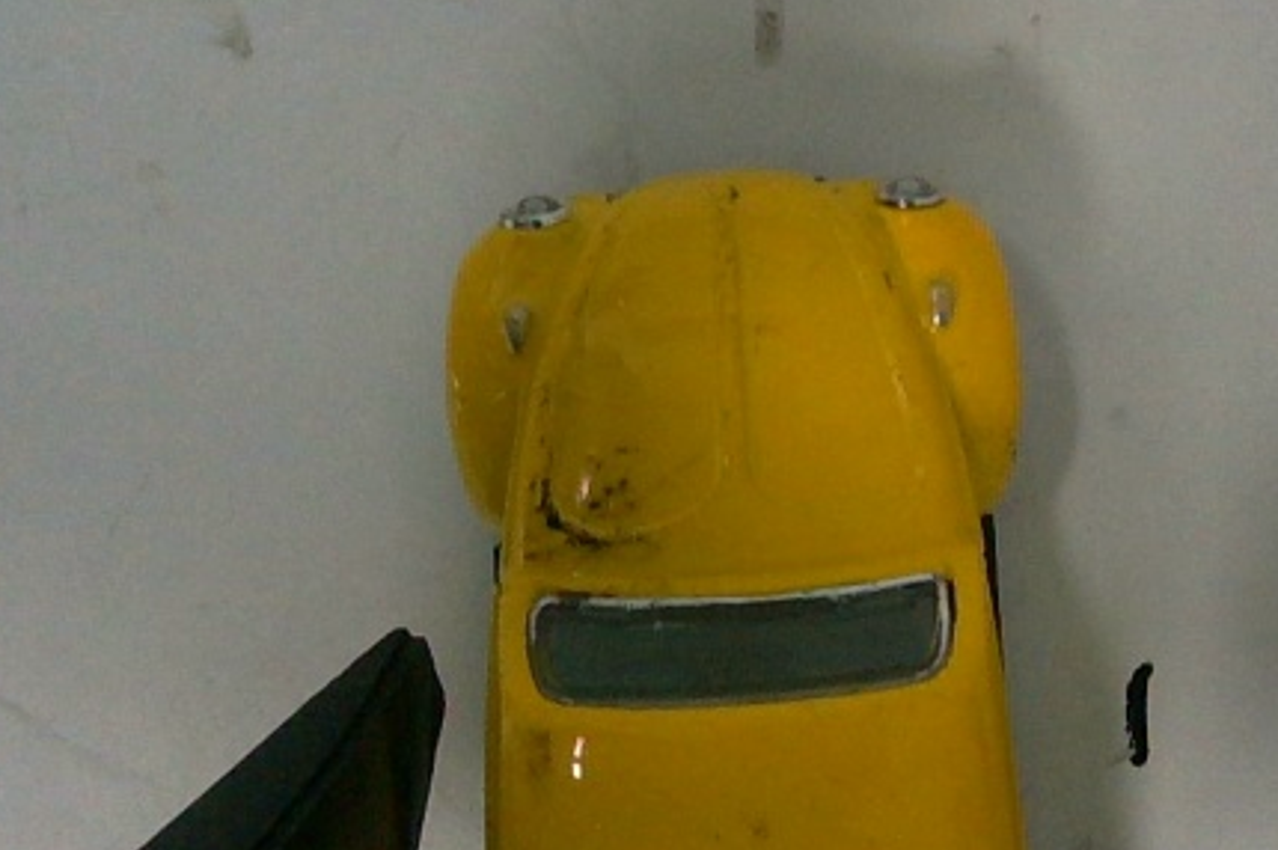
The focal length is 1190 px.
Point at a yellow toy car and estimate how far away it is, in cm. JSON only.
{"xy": [738, 381], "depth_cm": 8.7}
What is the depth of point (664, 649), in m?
0.084
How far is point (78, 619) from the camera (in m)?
0.111
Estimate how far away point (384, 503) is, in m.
0.113
